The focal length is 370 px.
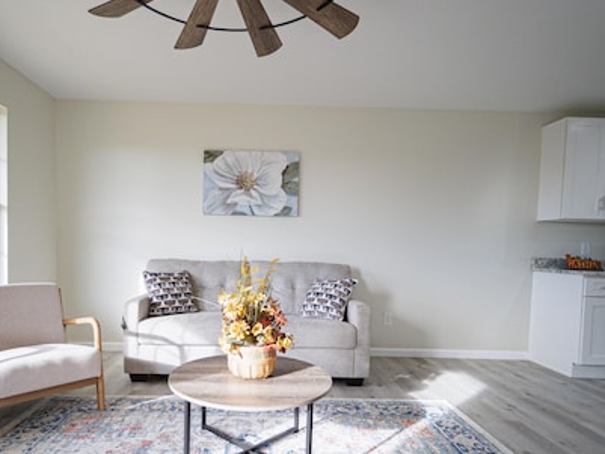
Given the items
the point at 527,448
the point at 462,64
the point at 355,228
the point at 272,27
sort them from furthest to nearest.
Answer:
the point at 355,228 > the point at 462,64 > the point at 527,448 > the point at 272,27

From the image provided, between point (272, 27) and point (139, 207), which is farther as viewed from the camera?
point (139, 207)

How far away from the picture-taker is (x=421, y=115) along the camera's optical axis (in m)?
4.13

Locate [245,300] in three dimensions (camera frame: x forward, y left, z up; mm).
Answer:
(1852, 310, -388)

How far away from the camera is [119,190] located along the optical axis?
3.64 m

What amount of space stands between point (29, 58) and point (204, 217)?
1.95 m

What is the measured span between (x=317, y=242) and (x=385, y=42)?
187cm

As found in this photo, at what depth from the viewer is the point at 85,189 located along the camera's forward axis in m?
3.59

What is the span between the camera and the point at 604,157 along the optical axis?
158 inches

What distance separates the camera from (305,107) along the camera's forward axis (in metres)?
3.95

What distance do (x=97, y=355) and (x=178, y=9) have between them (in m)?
2.24

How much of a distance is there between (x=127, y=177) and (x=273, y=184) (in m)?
1.52

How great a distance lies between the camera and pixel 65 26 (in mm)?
2411

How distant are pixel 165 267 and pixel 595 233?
4.45 meters

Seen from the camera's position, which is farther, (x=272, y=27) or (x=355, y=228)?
(x=355, y=228)

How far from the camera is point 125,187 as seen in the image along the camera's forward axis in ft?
12.0

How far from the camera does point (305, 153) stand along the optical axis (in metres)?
3.93

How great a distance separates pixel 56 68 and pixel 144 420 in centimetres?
290

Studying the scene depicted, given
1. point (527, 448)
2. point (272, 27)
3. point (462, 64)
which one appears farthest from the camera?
point (462, 64)

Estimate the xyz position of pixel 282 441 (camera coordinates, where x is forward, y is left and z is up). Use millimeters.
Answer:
(1995, 123, -1225)

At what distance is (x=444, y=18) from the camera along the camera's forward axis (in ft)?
8.34

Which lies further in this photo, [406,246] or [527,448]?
[406,246]

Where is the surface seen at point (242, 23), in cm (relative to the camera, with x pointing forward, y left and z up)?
(251, 42, 132)
